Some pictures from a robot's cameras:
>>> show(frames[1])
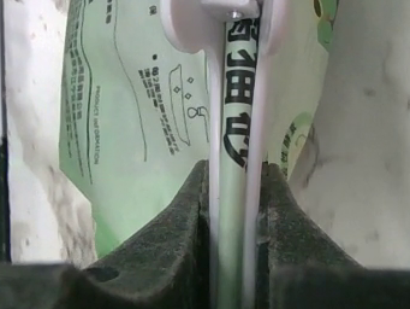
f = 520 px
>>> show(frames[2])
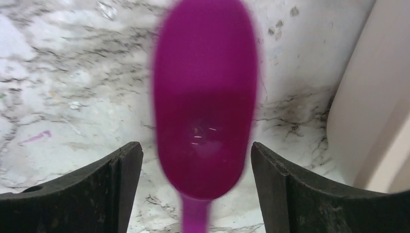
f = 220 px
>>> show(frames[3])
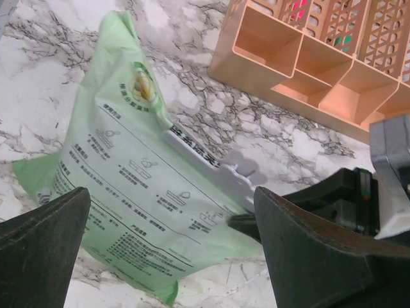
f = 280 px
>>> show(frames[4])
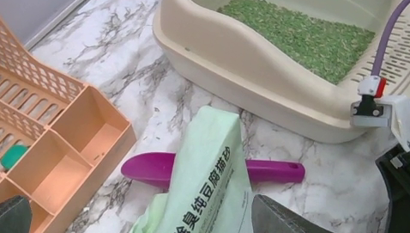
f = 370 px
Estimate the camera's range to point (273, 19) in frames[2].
14.8 centimeters from the camera.

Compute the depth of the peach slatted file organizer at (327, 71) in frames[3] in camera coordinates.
41.4 centimeters, roughly.

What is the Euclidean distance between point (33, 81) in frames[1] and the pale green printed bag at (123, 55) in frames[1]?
Roughly 21.7 centimeters.

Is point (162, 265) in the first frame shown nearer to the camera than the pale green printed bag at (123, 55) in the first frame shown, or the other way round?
Point (162, 265) in the first frame shown sits closer.

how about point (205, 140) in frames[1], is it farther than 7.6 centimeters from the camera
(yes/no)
Yes.

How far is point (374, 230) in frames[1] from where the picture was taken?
Close to 22.4 centimeters.

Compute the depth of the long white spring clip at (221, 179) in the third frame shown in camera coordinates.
26.4 centimeters or so.

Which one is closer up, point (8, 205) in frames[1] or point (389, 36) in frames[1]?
Should be point (389, 36) in frames[1].

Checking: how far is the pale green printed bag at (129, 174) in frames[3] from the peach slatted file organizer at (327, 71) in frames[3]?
Approximately 32.5 centimeters.

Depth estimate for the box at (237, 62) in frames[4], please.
It's about 48.4 centimeters away.

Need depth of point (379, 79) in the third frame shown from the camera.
Approximately 40.8 centimeters.

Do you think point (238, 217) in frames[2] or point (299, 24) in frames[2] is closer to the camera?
Point (299, 24) in frames[2] is nearer.

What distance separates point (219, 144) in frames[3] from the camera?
It's about 40.9 centimeters away.

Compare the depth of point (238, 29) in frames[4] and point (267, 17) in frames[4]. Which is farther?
Point (267, 17) in frames[4].

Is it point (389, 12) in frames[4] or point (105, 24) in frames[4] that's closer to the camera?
That would be point (389, 12) in frames[4].

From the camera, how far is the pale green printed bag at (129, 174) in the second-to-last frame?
The camera is 25.5 centimeters from the pale green printed bag at (129, 174) in the second-to-last frame.

